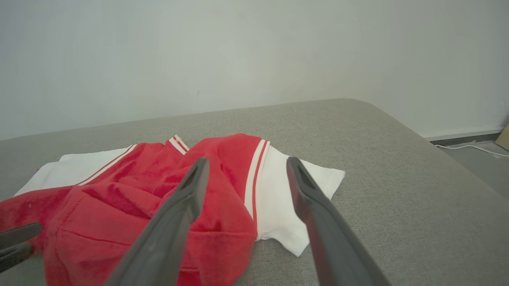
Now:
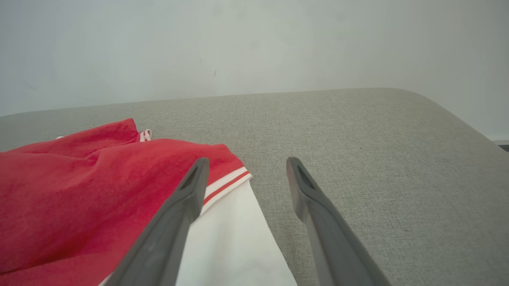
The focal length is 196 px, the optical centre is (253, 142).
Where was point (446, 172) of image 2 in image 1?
[372, 156]
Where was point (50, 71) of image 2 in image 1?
[43, 98]
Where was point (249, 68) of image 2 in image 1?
[227, 88]
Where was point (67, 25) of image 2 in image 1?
[62, 57]
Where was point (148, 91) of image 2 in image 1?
[137, 112]
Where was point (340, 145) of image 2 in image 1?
[297, 144]
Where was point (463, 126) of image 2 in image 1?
[392, 123]
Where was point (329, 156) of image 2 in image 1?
[288, 152]
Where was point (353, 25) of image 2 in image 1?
[310, 50]
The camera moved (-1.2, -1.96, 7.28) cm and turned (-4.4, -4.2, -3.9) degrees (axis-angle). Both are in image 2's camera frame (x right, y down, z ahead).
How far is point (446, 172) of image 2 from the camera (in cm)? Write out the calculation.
Match in image 1: (372, 156)
Lens distortion: too large to triangulate
Estimated depth ≈ 20.1 cm
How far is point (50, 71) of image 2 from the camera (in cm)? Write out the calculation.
Match in image 1: (43, 98)
Lens distortion: too large to triangulate
Estimated depth ≈ 51.8 cm
